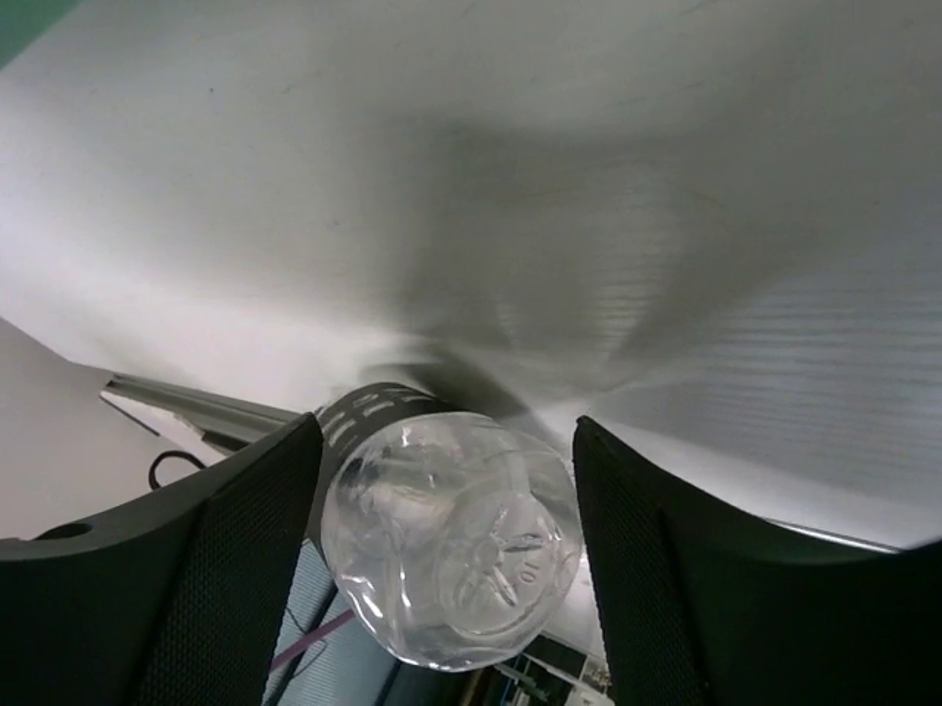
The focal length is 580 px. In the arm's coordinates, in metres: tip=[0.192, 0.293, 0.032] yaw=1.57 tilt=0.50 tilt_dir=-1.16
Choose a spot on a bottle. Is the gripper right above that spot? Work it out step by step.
Bottle: at (409, 567)
Spot straight below the gripper: (447, 425)
Gap right in the picture ≈ 0.009 m, after correcting for the viewing angle (in raw pixels, the point is left of the landing spot)
Gap up in the picture ≈ -0.002 m
Picture right, in the arm's axes = (cos(yaw), sin(yaw)) = (cos(1.57), sin(1.57)) = (0.001, 1.000)
Picture up, in the arm's axes = (-sin(yaw), cos(yaw)) = (-1.000, 0.001)
Move = gap right × picture right + gap up × picture up = 0.009 × (0.001, 1.000) + (-0.002) × (-1.000, 0.001) = (0.002, 0.009) m
Goal = tip + move = (0.192, 0.293) + (0.002, 0.009) = (0.194, 0.302) m
Distance to move = √(0.002² + 0.009²) = 0.009 m
Lined up (within 0.02 m)? 0.009 < 0.02, so yes
